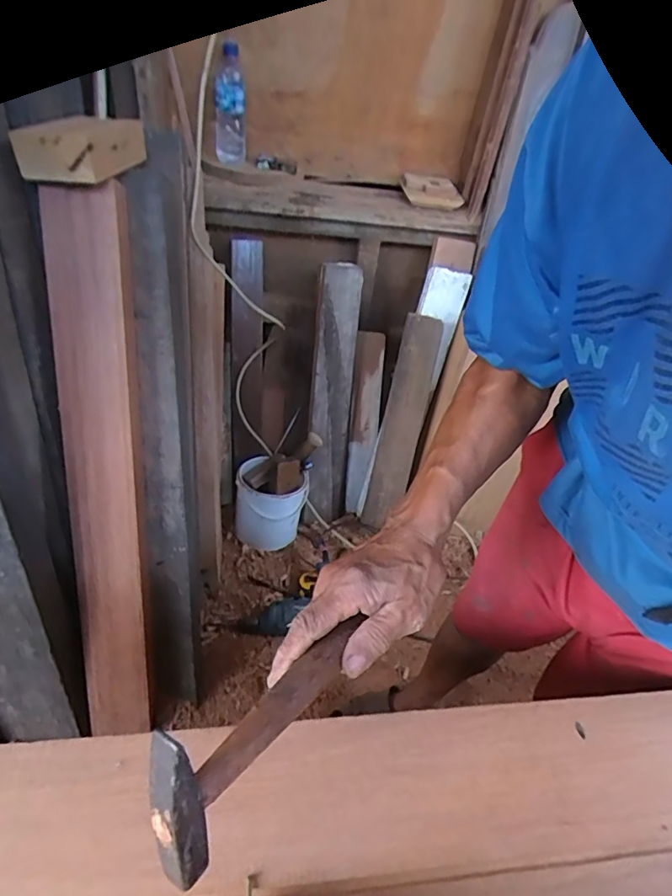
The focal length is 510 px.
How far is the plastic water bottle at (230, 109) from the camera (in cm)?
134.6
